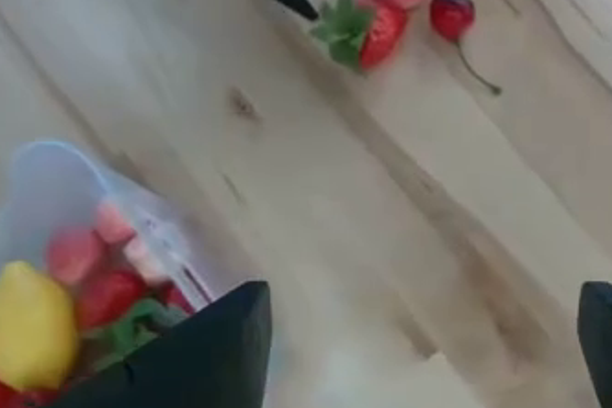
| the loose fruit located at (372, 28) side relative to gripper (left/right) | Left |
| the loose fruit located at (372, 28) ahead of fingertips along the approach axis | 18.7 centimeters |
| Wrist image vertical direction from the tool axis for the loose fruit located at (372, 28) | Up |
